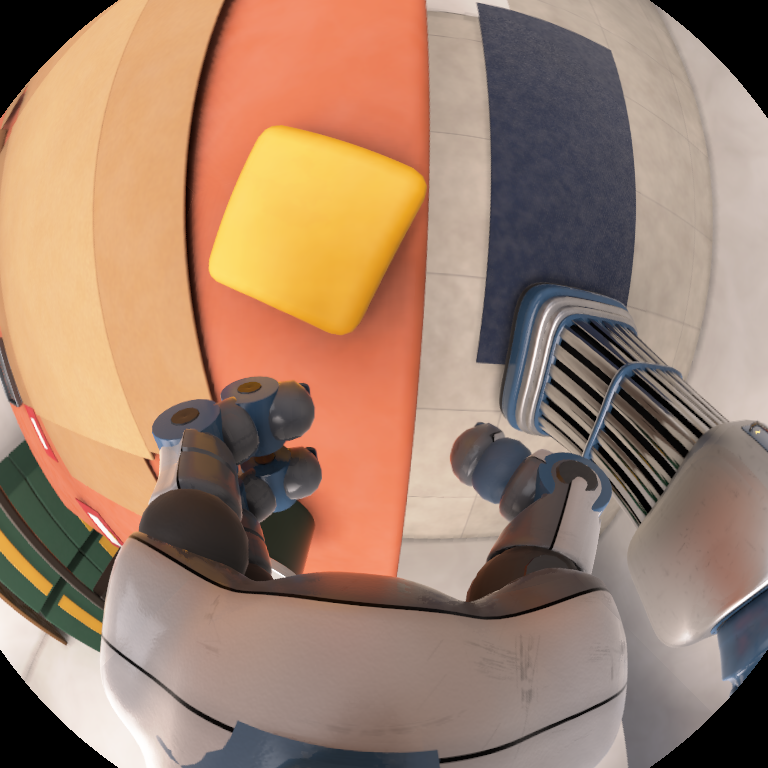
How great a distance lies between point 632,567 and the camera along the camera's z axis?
0.29 m

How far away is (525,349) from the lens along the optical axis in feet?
2.63

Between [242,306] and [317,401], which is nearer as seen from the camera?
[242,306]

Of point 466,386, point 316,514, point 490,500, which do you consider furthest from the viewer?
point 466,386

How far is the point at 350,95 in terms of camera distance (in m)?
0.11

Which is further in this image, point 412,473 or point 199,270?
point 412,473

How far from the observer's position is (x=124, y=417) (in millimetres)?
216

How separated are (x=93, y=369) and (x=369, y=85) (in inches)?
14.42

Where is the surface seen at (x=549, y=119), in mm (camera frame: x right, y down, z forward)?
(578, -923, 542)

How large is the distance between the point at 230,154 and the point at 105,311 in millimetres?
183

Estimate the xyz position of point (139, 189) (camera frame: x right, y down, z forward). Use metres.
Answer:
(-0.186, -0.148, 0.118)

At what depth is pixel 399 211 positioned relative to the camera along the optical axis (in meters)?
0.11

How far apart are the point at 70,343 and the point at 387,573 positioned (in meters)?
0.49

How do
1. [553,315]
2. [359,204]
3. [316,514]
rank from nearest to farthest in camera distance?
[359,204] < [316,514] < [553,315]

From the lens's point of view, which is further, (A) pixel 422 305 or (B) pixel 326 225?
(A) pixel 422 305

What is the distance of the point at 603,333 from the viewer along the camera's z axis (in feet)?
1.92

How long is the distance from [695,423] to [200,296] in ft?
2.29

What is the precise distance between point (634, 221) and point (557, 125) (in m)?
0.47

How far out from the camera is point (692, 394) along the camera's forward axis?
0.34 metres

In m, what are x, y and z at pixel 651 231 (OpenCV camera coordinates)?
(1.109, -0.632, 0.659)

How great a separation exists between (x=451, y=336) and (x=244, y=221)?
883mm

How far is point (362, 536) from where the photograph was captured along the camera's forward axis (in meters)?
0.27

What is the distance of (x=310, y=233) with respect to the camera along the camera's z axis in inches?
4.69
